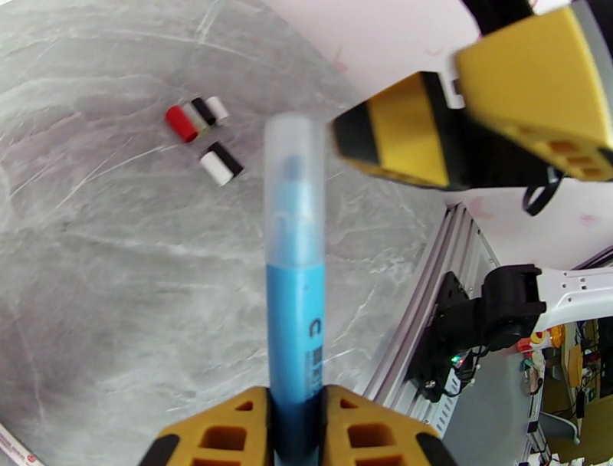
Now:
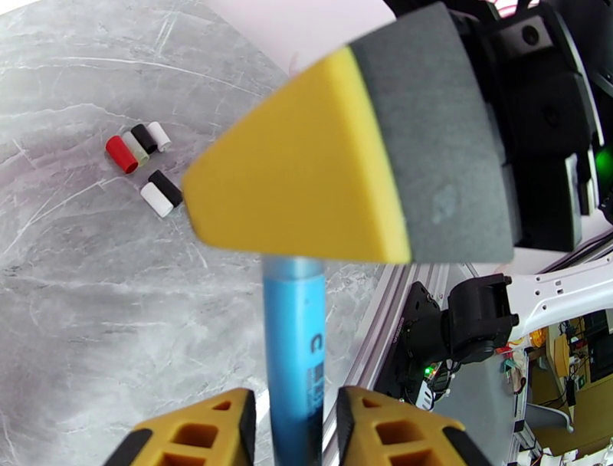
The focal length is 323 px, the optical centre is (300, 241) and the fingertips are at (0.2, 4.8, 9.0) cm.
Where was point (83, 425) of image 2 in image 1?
[125, 386]
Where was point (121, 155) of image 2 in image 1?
[181, 124]
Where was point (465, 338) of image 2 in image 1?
[497, 318]
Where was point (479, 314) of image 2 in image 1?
[511, 297]
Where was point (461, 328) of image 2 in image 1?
[494, 308]
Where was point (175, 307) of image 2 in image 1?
[230, 272]
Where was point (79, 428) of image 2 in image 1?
[120, 389]
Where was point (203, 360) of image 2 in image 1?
[254, 325]
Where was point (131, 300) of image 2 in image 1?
[187, 262]
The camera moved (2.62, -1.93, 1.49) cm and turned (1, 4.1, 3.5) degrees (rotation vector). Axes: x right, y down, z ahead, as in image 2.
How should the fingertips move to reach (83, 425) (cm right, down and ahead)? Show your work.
In image 1: (125, 386)
Lens distortion: too large to triangulate
Depth ~ 15.5 cm
Right of the camera ~ -15.4 cm
Down from the camera ~ 13.1 cm
From the fingertips = (right, down, depth) - fingertips = (-15.4, 13.1, 15.5) - (0.2, 4.8, 9.0) = (-15.6, 8.3, 6.5) cm
Between the fingers? no
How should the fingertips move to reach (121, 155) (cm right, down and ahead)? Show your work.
In image 1: (181, 124)
Lens distortion: too large to triangulate
Depth ~ 25.2 cm
Right of the camera ~ -16.4 cm
Down from the camera ~ -7.9 cm
From the fingertips = (right, down, depth) - fingertips = (-16.4, -7.9, 25.2) - (0.2, 4.8, 9.0) = (-16.6, -12.7, 16.2) cm
Between the fingers? no
